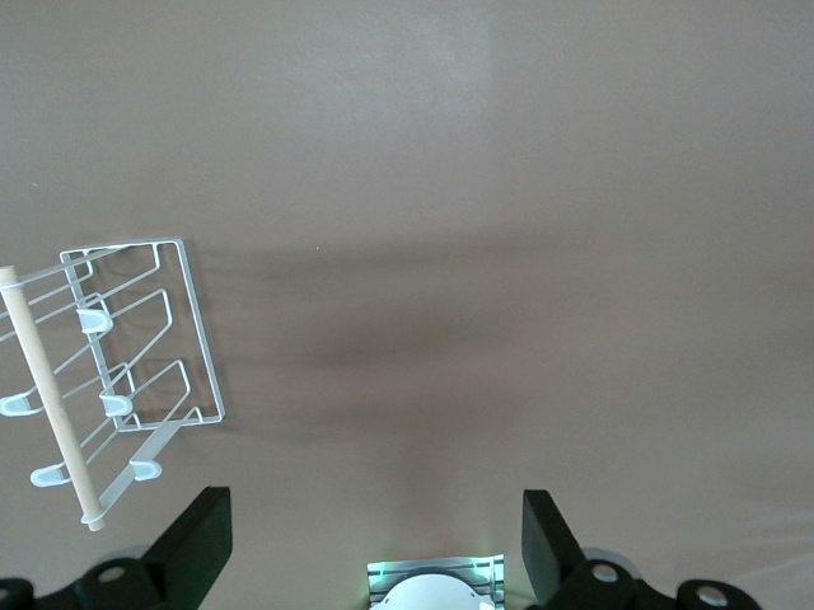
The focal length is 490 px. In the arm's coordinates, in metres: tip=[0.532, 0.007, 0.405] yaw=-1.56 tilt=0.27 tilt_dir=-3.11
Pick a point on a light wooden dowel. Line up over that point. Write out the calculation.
Light wooden dowel: pixel (18, 308)
Going straight down, the gripper lands at: (398, 238)
Offset right in the image ≈ -0.297 m
Offset up in the image ≈ -0.010 m
Image right, in the arm's axes = (cos(yaw), sin(yaw)) = (cos(-1.56), sin(-1.56)) = (0.011, -1.000)
Image up, in the arm's axes = (-sin(yaw), cos(yaw)) = (1.000, 0.011)
Move = offset right * image right + offset up * image up = -0.297 * (0.011, -1.000) + (-0.010) * (1.000, 0.011) = (-0.013, 0.297) m
Goal = tip + move = (0.532, 0.007) + (-0.013, 0.297) = (0.519, 0.304) m
Length of the move = sqrt((-0.013)^2 + 0.297^2) = 0.297 m
Lined up to begin with (within 0.02 m)? 0.297 >= 0.02, so no
